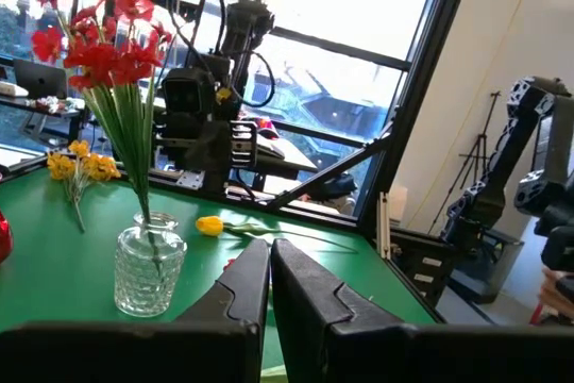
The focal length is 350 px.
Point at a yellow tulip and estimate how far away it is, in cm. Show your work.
Position in the image: (209, 223)
Edges: (196, 226), (223, 226)
Apparent size = 223 - 196 = 27 px
Real size ≈ 4.7 cm
Depth = focal length * real size / apparent size = 350 * 4.7 / 27 = 60.9 cm
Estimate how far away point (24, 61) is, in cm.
214.4
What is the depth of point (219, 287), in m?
0.07
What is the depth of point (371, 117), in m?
3.40
